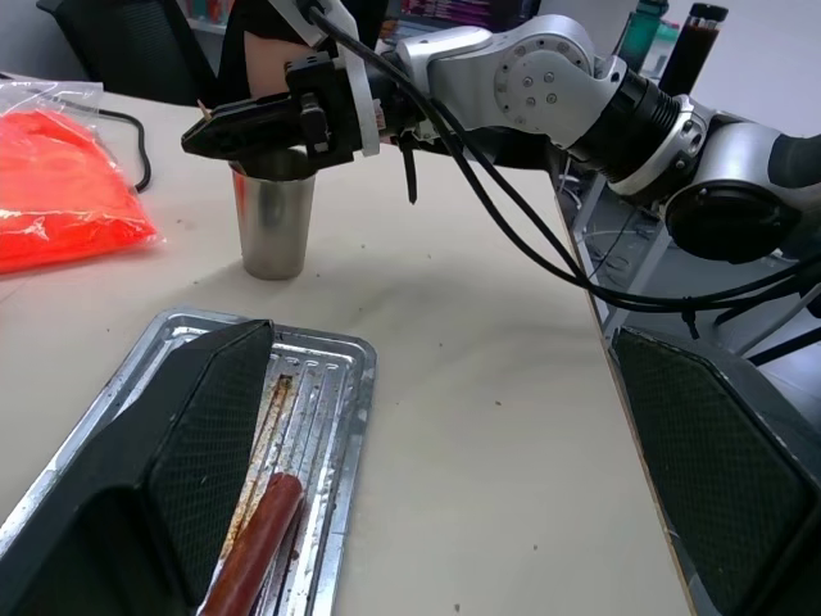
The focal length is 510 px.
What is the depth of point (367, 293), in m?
0.378
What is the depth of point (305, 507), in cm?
22.8
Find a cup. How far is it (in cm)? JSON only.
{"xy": [272, 225], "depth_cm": 34.1}
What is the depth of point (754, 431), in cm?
6.3
